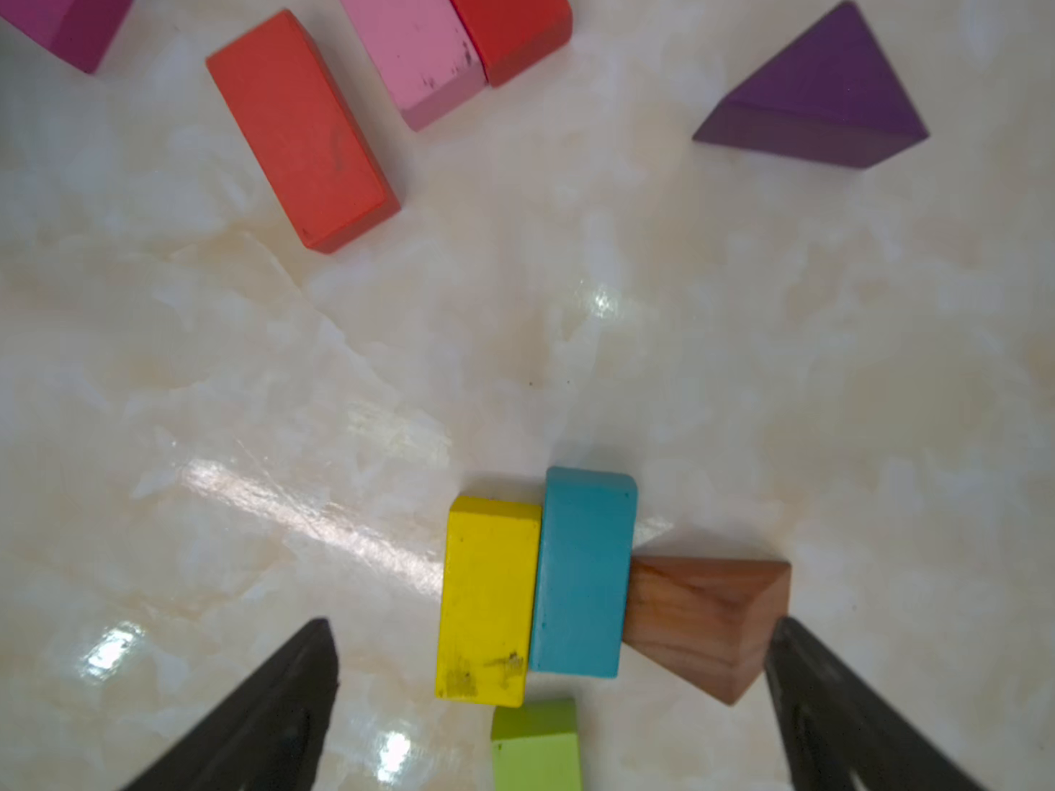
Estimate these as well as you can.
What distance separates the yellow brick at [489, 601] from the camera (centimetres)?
16.1 centimetres
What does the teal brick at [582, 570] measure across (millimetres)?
30 millimetres
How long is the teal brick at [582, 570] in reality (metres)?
0.065 metres
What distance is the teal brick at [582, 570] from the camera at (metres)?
0.160 metres
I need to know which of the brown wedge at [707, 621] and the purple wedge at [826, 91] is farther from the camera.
the brown wedge
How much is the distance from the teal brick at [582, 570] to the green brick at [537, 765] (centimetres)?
6.6 centimetres
